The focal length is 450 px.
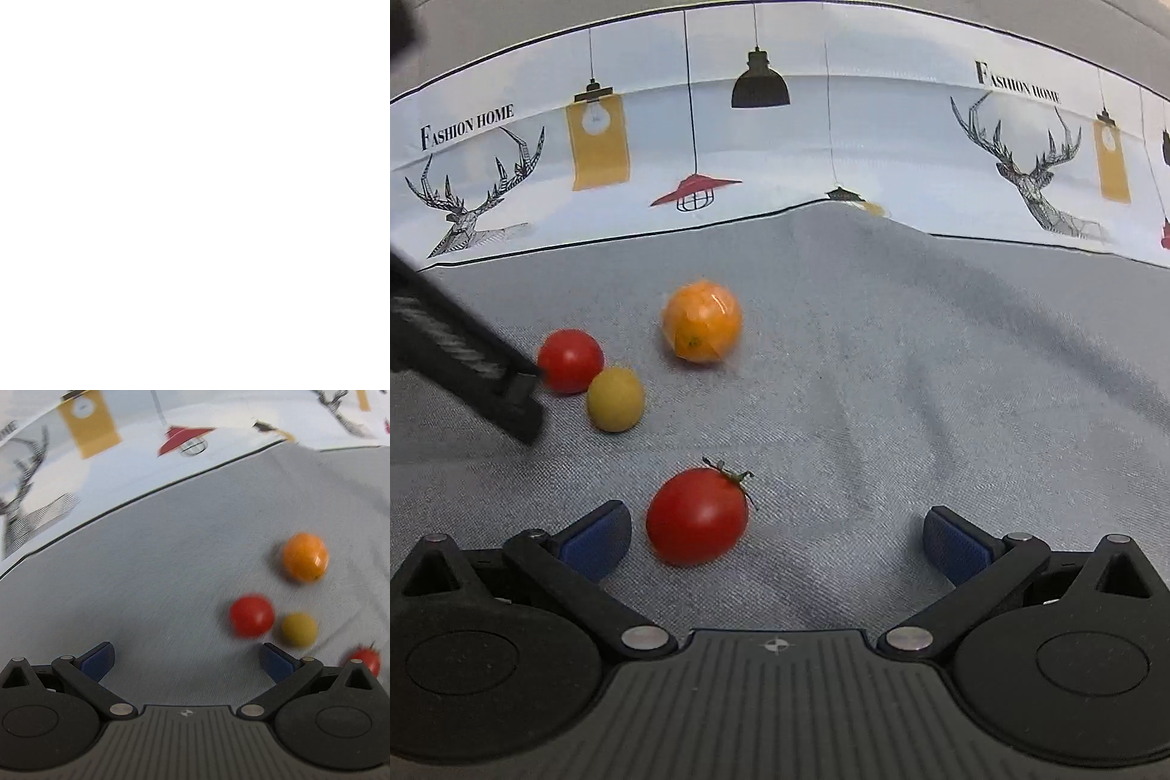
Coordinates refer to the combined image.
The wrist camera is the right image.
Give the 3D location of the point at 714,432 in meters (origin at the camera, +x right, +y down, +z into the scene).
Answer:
(-0.026, 0.016, 0.174)

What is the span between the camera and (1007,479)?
0.504 feet

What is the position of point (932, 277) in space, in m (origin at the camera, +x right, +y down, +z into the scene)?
(0.094, -0.070, 0.262)

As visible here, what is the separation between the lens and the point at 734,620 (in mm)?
116

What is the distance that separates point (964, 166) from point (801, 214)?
231 mm

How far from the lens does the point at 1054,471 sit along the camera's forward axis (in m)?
0.15

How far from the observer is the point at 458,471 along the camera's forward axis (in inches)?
5.97

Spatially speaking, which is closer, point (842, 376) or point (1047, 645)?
point (1047, 645)

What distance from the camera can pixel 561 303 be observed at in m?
0.24

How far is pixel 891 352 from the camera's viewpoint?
8.32 inches

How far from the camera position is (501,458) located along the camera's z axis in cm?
15.9

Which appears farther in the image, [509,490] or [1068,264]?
[1068,264]

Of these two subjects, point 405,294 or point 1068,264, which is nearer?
point 405,294

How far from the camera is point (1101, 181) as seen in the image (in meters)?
0.41

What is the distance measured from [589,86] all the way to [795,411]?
1.320 feet

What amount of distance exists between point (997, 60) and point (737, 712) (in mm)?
565

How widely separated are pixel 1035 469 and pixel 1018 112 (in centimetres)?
43.8
